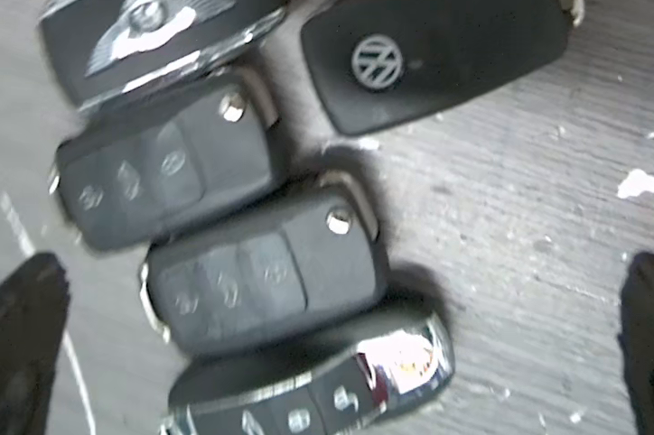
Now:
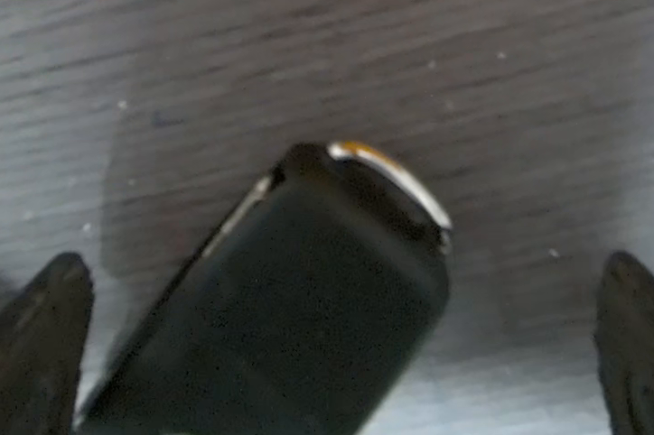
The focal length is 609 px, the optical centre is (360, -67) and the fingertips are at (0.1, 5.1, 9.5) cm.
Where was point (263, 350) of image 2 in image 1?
[460, 17]
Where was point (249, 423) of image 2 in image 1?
[430, 52]
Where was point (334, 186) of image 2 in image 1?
out of view
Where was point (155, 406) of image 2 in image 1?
[381, 17]
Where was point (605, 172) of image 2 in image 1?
out of view
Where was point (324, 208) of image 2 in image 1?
out of view
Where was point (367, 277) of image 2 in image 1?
[534, 10]
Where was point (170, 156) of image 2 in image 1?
out of view
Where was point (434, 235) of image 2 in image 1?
[570, 20]
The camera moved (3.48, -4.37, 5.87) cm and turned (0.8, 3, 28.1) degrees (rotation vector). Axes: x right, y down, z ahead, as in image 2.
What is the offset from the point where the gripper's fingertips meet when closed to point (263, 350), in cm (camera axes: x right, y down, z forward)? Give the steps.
In image 1: (460, 17)
Lens distortion: small
Without the rotation = (460, 17) rotated by (-0.8, -3, -28.1) degrees = (458, -24)
Shift in y = -24 − 350 = -374 px
Pixels from centre = -24 − (-67) = 43 px
Depth = (focal length × move down − pixels from centre × move ahead) ÷ shift = (609 × (-4.37) − 43 × 5.87) ÷ (-374) = (-2661.33 − 252.41) ÷ (-374) = -2913.74 ÷ (-374) = 7.8 cm
Right of the camera ≈ -1.2 cm
Down from the camera ≈ 5.0 cm
From the fingertips = (right, down, depth) − fingertips = (-1.2, 5.0, 7.8) − (0.1, 5.1, 9.5) = (-1.3, -0.1, -1.7) cm
Would the fingertips close on that exact spot? yes
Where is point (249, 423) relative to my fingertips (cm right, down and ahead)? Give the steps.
In image 1: (430, 52)
Lens distortion: small
Without the rotation = (430, 52) rotated by (-0.8, -3, -28.1) degrees = (449, 20)
Shift in y = 20 − 423 = -403 px
Pixels from centre = 20 − (-67) = 87 px
Depth = (focal length × move down − pixels from centre × move ahead) ÷ shift = (609 × (-4.37) − 87 × 5.87) ÷ (-403) = (-2661.33 − 510.69) ÷ (-403) = -3172.02 ÷ (-403) = 7.9 cm
Right of the camera ≈ -1.4 cm
Down from the camera ≈ 5.9 cm
From the fingertips = (right, down, depth) − fingertips = (-1.4, 5.9, 7.9) − (0.1, 5.1, 9.5) = (-1.5, 0.8, -1.6) cm
Would the fingertips close on that exact spot? yes
